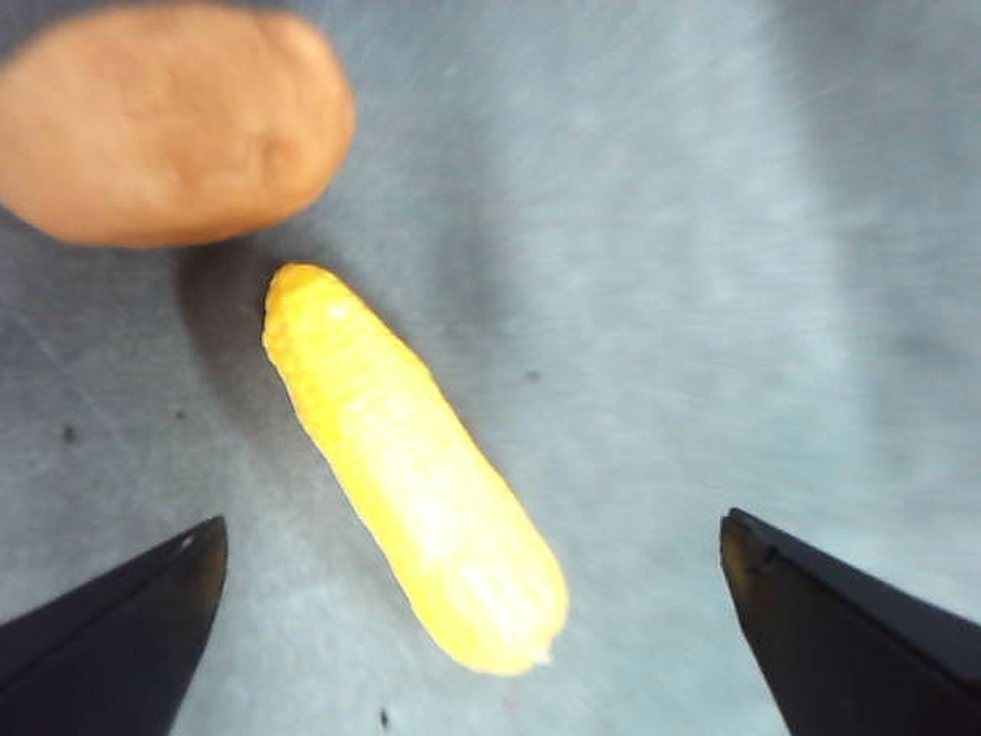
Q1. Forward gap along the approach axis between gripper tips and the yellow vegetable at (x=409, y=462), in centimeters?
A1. ~6.7cm

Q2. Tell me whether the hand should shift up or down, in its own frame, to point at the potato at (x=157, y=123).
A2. up

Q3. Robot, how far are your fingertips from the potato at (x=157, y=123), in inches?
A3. ~4.8in

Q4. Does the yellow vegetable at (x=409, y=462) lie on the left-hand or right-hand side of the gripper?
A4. left

